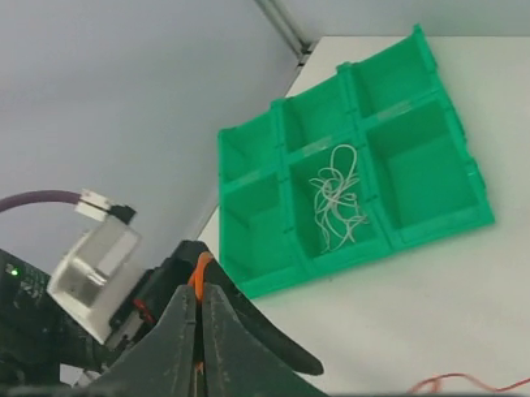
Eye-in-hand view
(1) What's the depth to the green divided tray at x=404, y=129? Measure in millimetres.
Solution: 695
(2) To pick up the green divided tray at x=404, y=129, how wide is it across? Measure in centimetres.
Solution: 36.5
